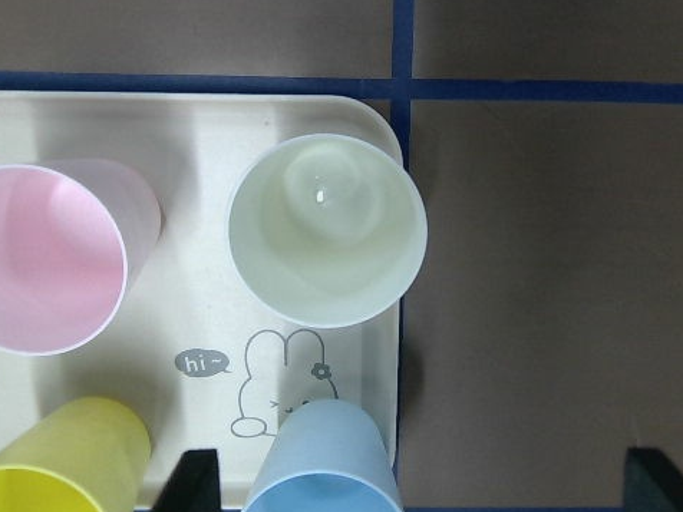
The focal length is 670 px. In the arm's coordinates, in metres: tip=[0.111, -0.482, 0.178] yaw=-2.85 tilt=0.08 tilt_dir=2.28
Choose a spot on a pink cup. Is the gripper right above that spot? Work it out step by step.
Pink cup: pixel (36, 250)
Going straight down, the gripper lands at: (391, 266)
Gap right in the picture: about -0.165 m
Gap up in the picture: about 0.019 m
Picture right, in the arm's axes = (cos(yaw), sin(yaw)) = (cos(-2.85), sin(-2.85)) = (-0.958, -0.287)
Picture up, in the arm's axes = (-sin(yaw), cos(yaw)) = (0.287, -0.958)
Move = gap right * picture right + gap up * picture up = -0.165 * (-0.958, -0.287) + 0.019 * (0.287, -0.958) = (0.164, 0.029) m
New position = tip + move = (0.111, -0.482) + (0.164, 0.029) = (0.275, -0.453) m
Length of the move = sqrt(0.164^2 + 0.029^2) = 0.167 m
Lined up (within 0.02 m)? 0.167 >= 0.02, so no
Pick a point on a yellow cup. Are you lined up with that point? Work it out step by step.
Yellow cup: pixel (59, 511)
Going straight down, the gripper lands at: (391, 266)
Gap right in the picture: about -0.169 m
Gap up in the picture: about -0.114 m
Picture right, in the arm's axes = (cos(yaw), sin(yaw)) = (cos(-2.85), sin(-2.85)) = (-0.958, -0.287)
Picture up, in the arm's axes = (-sin(yaw), cos(yaw)) = (0.287, -0.958)
Move = gap right * picture right + gap up * picture up = -0.169 * (-0.958, -0.287) + (-0.114) * (0.287, -0.958) = (0.129, 0.158) m
New position = tip + move = (0.111, -0.482) + (0.129, 0.158) = (0.240, -0.324) m
Length of the move = sqrt(0.129^2 + 0.158^2) = 0.204 m
Lined up (within 0.02 m)? 0.204 >= 0.02, so no
